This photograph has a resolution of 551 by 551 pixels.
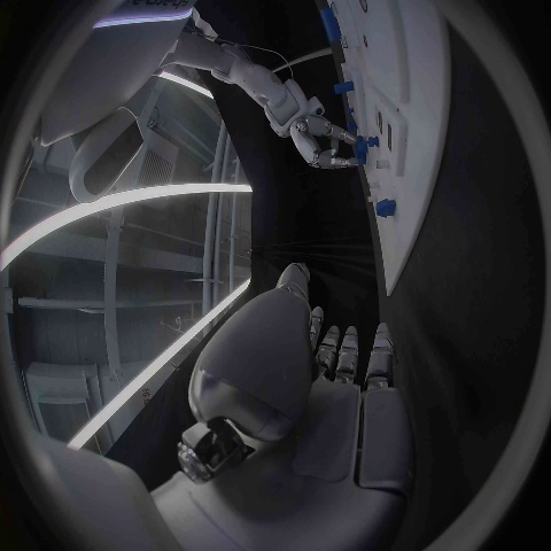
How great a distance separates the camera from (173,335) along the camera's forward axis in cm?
204.8

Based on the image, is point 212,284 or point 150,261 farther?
point 212,284

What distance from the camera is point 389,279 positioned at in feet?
0.56

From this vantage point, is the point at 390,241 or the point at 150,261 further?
the point at 150,261

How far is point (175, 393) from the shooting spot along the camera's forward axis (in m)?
0.65

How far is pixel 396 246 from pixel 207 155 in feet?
11.33

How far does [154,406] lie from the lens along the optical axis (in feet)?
1.81

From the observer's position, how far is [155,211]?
5.700 ft

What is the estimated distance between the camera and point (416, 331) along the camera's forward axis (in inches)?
3.84

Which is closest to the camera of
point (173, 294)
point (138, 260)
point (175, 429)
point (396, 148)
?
point (396, 148)

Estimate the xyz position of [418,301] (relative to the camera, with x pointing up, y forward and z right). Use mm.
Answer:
(-16, 96, 112)

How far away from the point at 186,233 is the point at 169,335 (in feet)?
4.24

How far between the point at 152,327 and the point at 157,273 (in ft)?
2.04

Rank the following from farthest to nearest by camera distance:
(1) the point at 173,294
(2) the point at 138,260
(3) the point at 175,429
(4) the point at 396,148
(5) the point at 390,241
(1) the point at 173,294 > (2) the point at 138,260 > (3) the point at 175,429 > (5) the point at 390,241 > (4) the point at 396,148

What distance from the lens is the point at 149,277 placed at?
1.70m

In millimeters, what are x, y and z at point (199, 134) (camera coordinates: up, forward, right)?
(2220, 2389, -1545)

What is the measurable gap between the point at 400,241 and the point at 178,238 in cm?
257.1

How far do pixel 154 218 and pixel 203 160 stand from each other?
1.48 m

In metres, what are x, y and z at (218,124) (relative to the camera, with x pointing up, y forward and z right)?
(2.649, 2.689, -1.294)

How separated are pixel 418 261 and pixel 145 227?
246.3 cm

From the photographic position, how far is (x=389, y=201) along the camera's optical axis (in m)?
0.13

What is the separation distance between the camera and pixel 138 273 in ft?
5.11

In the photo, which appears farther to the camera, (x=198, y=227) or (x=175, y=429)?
(x=198, y=227)
